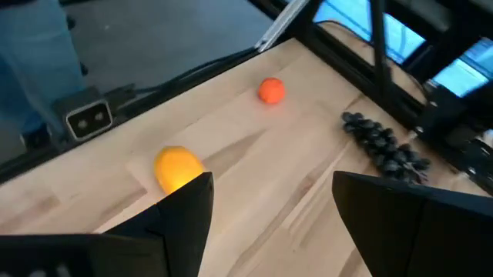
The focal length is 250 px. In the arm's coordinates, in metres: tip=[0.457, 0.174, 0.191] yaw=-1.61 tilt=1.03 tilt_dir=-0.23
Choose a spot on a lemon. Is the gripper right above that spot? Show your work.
Lemon: pixel (179, 168)
Spot straight below the gripper: (205, 264)
Gap right in the image ~ -0.044 m
Gap up in the image ~ 0.082 m
Image right, in the arm's axes = (cos(yaw), sin(yaw)) = (cos(-1.61), sin(-1.61)) = (-0.039, -0.999)
Image up, in the arm's axes = (-sin(yaw), cos(yaw)) = (0.999, -0.039)
Move = gap right * image right + gap up * image up = -0.044 * (-0.039, -0.999) + 0.082 * (0.999, -0.039) = (0.084, 0.041) m
Target = tip + move = (0.457, 0.174) + (0.084, 0.041) = (0.541, 0.215) m
Length of the move = sqrt(0.084**2 + 0.041**2) = 0.093 m
Lined up (within 0.02 m)? 0.093 >= 0.02, so no
